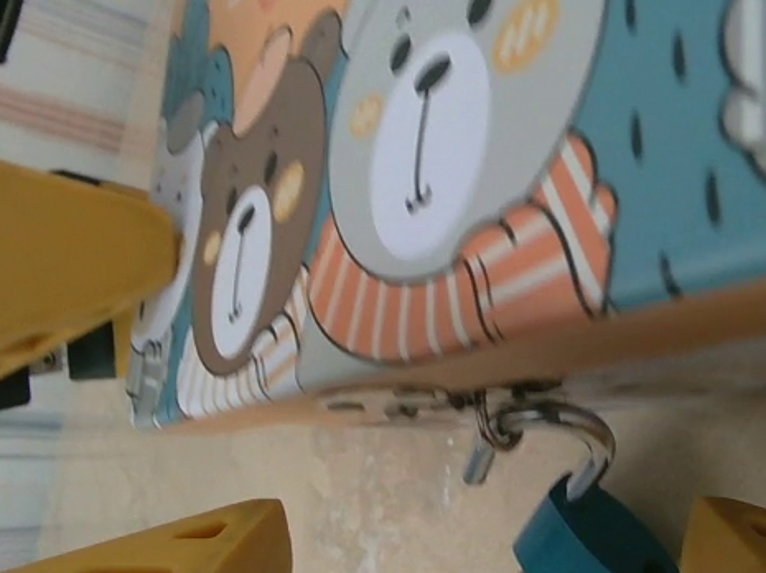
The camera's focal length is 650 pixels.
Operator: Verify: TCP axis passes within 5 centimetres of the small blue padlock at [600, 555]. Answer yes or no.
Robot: yes
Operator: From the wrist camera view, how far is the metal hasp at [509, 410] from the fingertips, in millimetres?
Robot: approx. 18 millimetres
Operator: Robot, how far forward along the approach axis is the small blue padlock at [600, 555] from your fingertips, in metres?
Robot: approx. 0.006 metres
